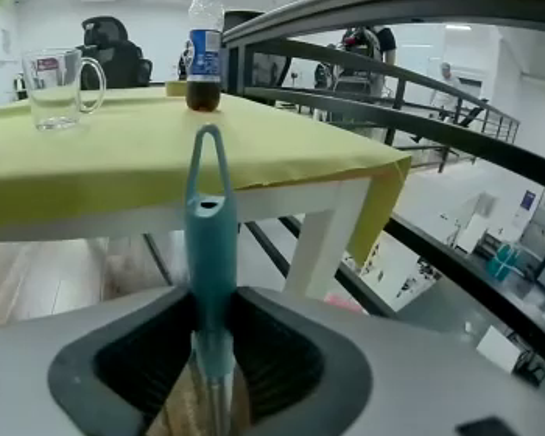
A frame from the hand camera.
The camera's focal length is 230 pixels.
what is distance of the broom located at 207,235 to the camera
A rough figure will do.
approx. 4 inches
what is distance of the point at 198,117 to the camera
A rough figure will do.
approx. 12 inches
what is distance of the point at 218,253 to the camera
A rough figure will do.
approx. 4 inches
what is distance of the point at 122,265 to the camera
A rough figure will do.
approx. 37 inches
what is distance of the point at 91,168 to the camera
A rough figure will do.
approx. 5 inches
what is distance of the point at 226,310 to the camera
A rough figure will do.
approx. 4 inches
